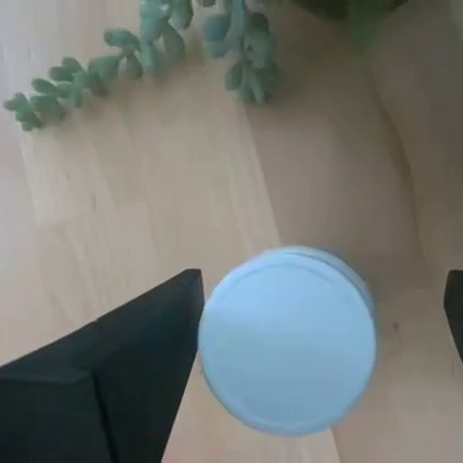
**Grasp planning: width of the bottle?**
30 millimeters

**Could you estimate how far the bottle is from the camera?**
67 millimeters

